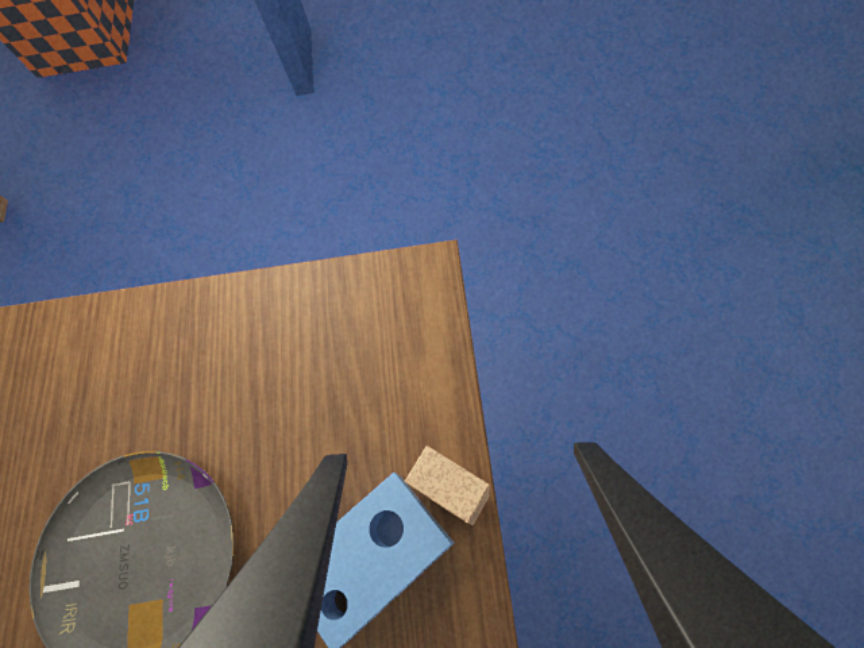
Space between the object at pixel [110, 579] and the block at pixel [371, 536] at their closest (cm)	5.4 centimetres
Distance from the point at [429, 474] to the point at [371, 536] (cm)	13.2 centimetres
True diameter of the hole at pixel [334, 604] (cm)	2.3 centimetres
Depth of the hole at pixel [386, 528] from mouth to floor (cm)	3.6 centimetres
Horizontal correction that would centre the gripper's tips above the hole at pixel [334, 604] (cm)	14.6 centimetres
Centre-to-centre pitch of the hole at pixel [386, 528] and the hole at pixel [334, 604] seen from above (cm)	7.3 centimetres
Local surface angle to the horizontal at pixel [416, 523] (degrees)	0 deg
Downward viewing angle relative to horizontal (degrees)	68 deg
